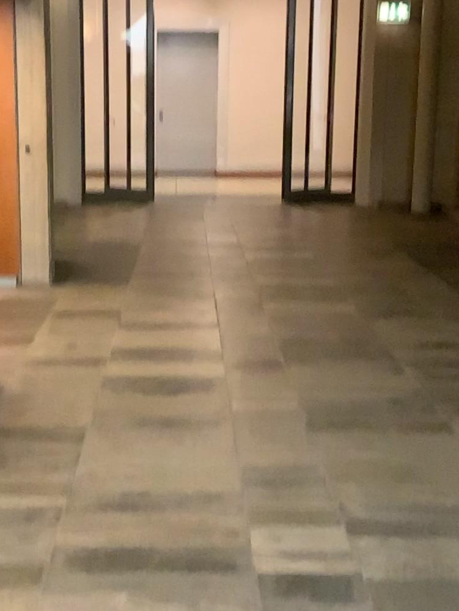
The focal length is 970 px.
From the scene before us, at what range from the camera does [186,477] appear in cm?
354

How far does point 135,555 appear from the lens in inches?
116

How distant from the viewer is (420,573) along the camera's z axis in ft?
9.47

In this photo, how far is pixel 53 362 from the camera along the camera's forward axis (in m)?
4.95

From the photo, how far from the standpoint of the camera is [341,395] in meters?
4.52

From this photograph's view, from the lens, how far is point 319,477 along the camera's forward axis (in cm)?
357

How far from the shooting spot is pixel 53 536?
10.0 ft

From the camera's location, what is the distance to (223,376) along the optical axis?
475cm
